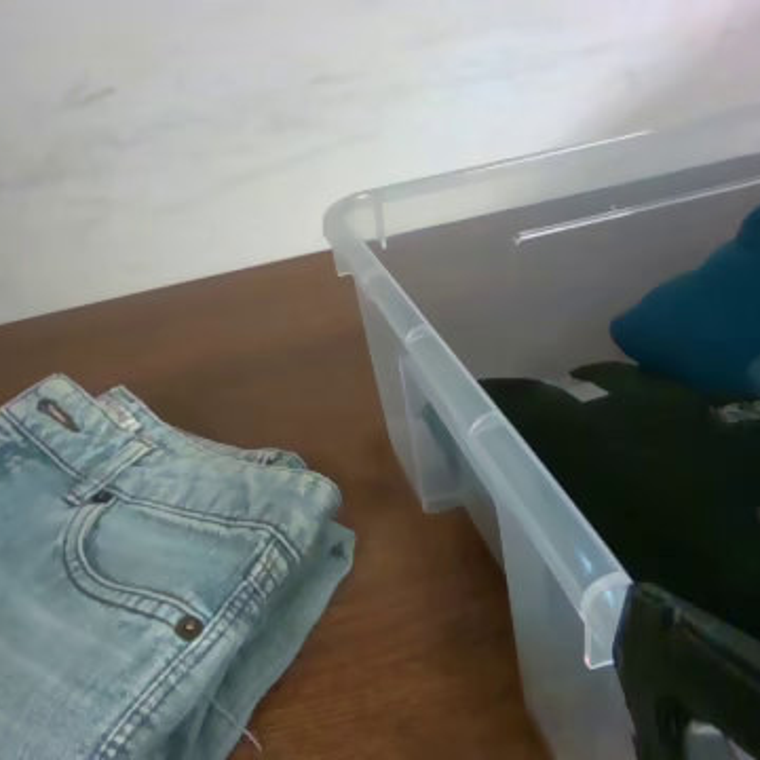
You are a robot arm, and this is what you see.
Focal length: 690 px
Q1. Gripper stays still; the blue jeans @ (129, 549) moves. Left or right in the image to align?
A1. right

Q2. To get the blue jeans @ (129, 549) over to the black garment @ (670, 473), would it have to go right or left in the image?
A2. right

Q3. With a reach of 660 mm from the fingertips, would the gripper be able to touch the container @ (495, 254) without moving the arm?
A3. yep

